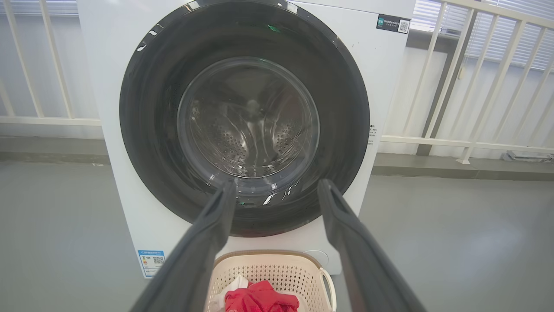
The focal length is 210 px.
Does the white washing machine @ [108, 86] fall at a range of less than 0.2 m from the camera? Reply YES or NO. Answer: NO.
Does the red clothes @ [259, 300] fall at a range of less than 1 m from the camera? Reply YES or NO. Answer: YES.
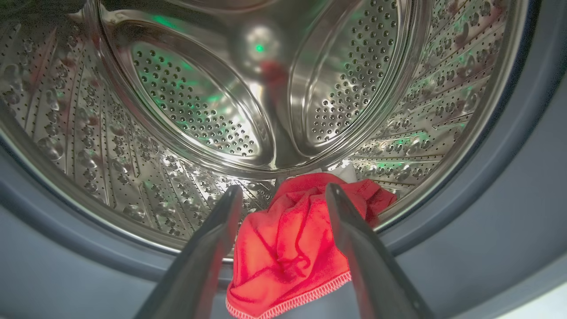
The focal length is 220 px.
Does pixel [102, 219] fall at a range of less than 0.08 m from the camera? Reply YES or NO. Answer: NO.
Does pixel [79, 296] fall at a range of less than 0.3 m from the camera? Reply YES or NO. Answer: YES.
